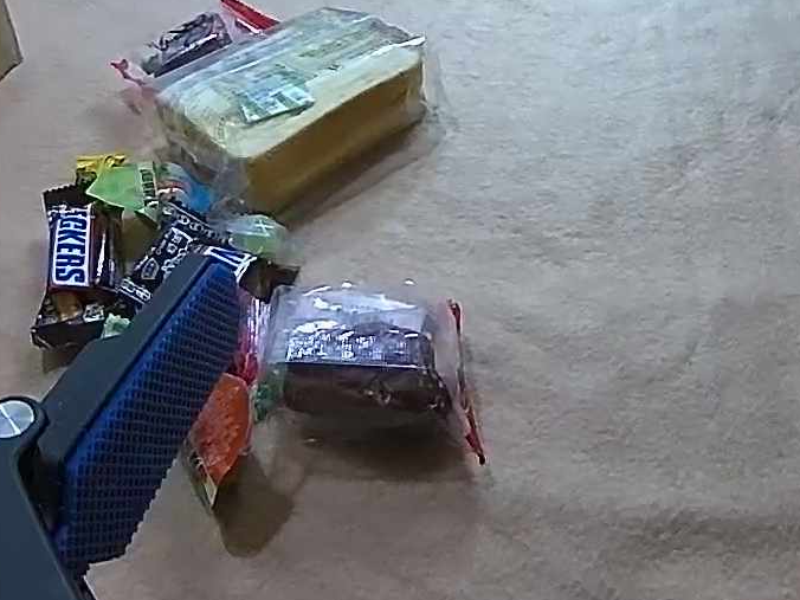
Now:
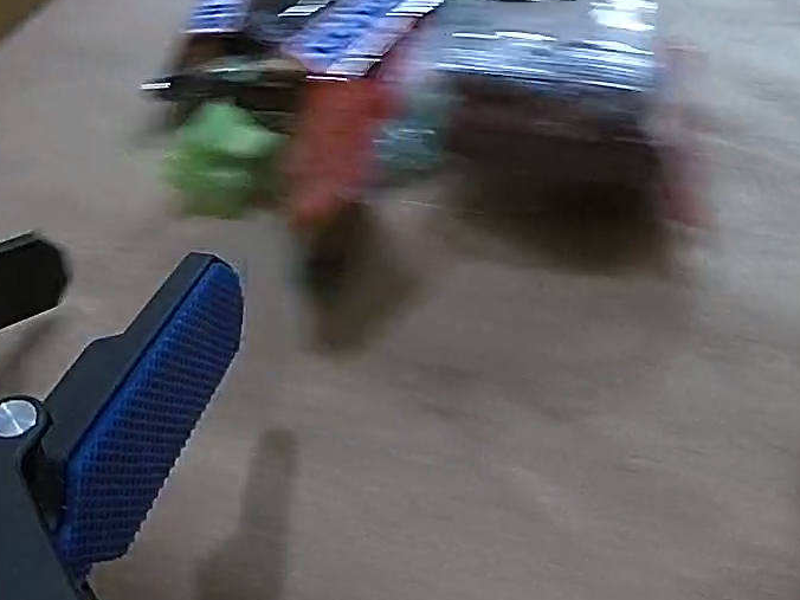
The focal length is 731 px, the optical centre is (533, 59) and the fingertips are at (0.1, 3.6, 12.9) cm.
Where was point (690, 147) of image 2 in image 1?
[465, 378]
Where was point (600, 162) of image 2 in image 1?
[397, 415]
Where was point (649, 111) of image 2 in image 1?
[431, 354]
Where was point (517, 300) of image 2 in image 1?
[358, 504]
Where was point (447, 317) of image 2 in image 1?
[313, 521]
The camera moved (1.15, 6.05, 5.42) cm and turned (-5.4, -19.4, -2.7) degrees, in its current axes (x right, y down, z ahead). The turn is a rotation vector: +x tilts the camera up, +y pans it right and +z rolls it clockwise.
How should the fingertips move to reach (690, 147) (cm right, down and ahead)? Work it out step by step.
In image 1: (465, 378)
Lens distortion: too large to triangulate
Depth ≈ 16.6 cm
Right of the camera = (x − centre x) × depth / focal length = (690 − 533) × 16.6 / 731 = 3.6 cm
Down from the camera = (y − centre y) × depth / focal length = (147 − 59) × 16.6 / 731 = 2.0 cm
Offset = (right, down, depth) − fingertips = (3.6, 2.0, 16.6) − (0.1, 3.6, 12.9) = (3.5, -1.6, 3.7) cm
Is that point where the fingertips would close? no
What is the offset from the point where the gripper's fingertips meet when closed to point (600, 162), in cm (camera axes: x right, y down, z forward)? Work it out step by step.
In image 1: (397, 415)
Lens distortion: too large to triangulate
Depth ≈ 13.6 cm
Right of the camera = (x − centre x) × depth / focal length = (600 − 533) × 13.6 / 731 = 1.2 cm
Down from the camera = (y − centre y) × depth / focal length = (162 − 59) × 13.6 / 731 = 1.9 cm
Offset = (right, down, depth) − fingertips = (1.2, 1.9, 13.6) − (0.1, 3.6, 12.9) = (1.1, -1.7, 0.7) cm
Is that point where the fingertips would close? maybe
